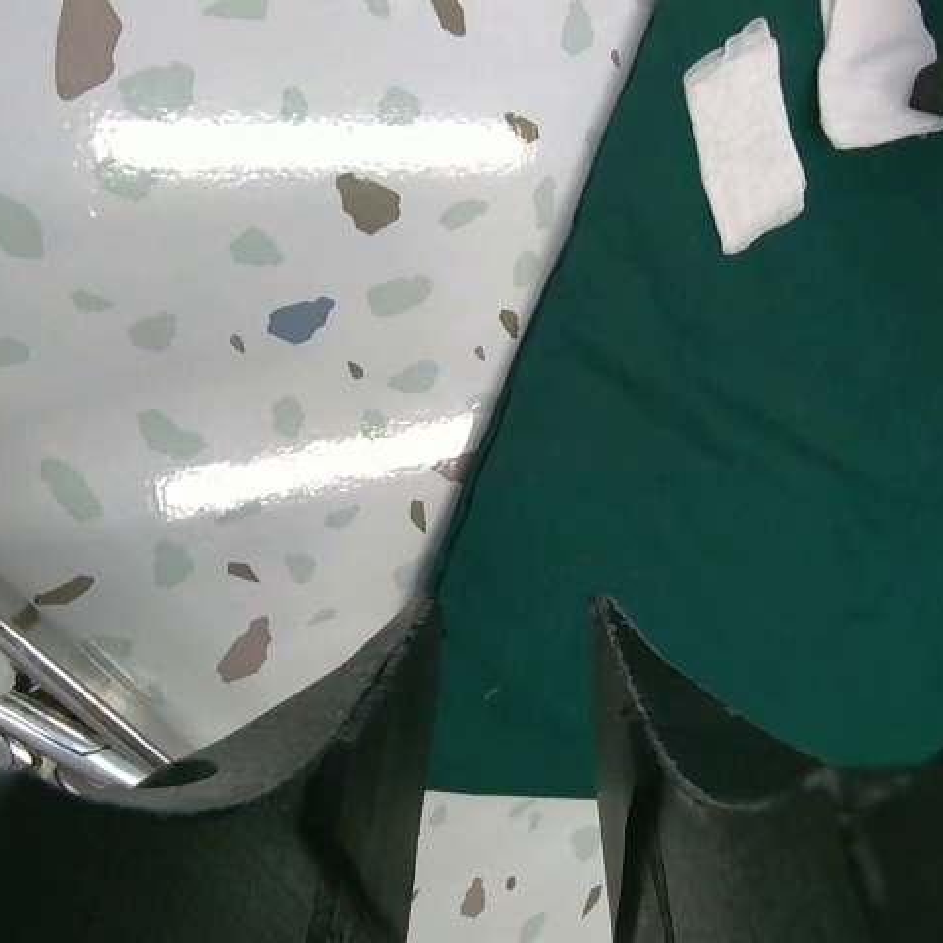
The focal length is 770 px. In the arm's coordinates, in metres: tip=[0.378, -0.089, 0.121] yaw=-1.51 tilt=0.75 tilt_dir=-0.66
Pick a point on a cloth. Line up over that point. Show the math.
Cloth: pixel (747, 156)
Spot straight below the gripper: (342, 465)
Error right in the picture ≈ 0.157 m
Error up in the picture ≈ 0.098 m
Picture right, in the arm's axes = (cos(yaw), sin(yaw)) = (cos(-1.51), sin(-1.51)) = (0.061, -0.998)
Picture up, in the arm's axes = (-sin(yaw), cos(yaw)) = (0.998, 0.061)
Move = error right × picture right + error up × picture up = 0.157 × (0.061, -0.998) + 0.098 × (0.998, 0.061) = (0.107, -0.151) m
New position = tip + move = (0.378, -0.089) + (0.107, -0.151) = (0.485, -0.240) m
Length of the move = √(0.107² + (-0.151)²) = 0.185 m
Lined up to begin with (within 0.02 m)? 0.185 ≥ 0.02, so no
